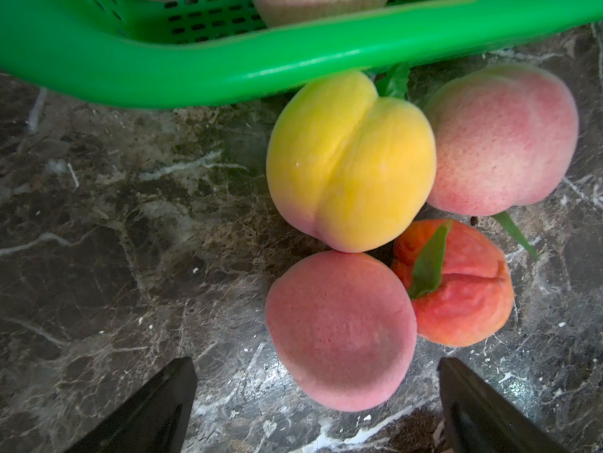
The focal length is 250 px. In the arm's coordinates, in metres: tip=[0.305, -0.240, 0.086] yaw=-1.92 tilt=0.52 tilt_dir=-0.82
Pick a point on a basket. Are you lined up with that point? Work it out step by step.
Basket: at (118, 52)
Spot straight below the gripper: (306, 349)
Error right in the picture ≈ -0.055 m
Error up in the picture ≈ 0.090 m
Picture right, in the arm's axes = (cos(yaw), sin(yaw)) = (cos(-1.92), sin(-1.92)) = (-0.342, -0.940)
Picture up, in the arm's axes = (-sin(yaw), cos(yaw)) = (0.940, -0.342)
Move = error right · picture right + error up · picture up = -0.055 · (-0.342, -0.940) + 0.090 · (0.940, -0.342) = (0.103, 0.021) m
New position = tip + move = (0.305, -0.240) + (0.103, 0.021) = (0.408, -0.219) m
Distance to move = √(0.103² + 0.021²) = 0.105 m
Lined up (within 0.02 m)? 0.105 ≥ 0.02, so no
